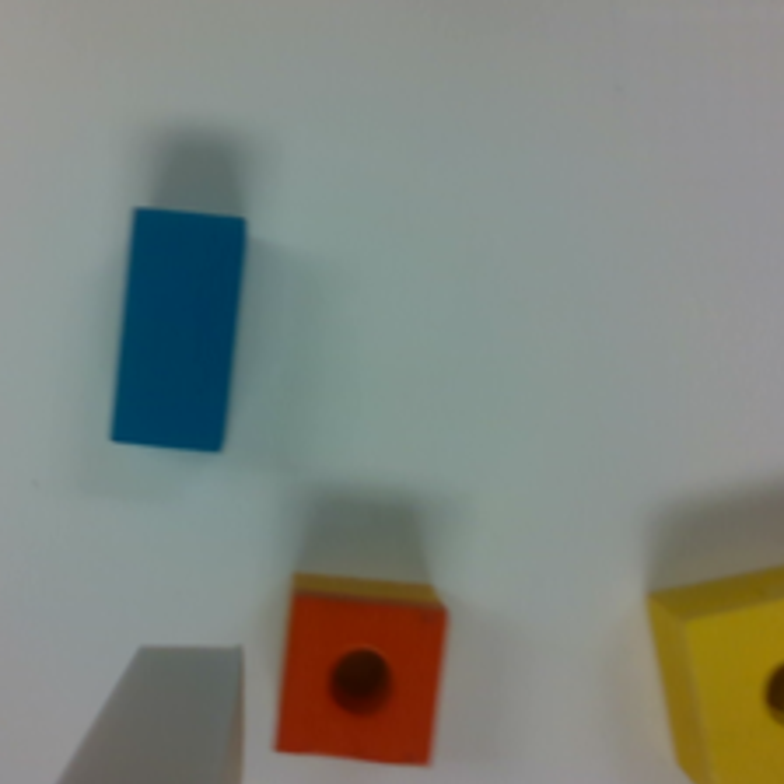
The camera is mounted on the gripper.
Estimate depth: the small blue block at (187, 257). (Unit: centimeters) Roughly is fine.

About 27 cm from the camera.

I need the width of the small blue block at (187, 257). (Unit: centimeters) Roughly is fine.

Around 3 cm across.

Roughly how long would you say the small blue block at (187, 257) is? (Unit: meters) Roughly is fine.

It measures roughly 0.06 m.

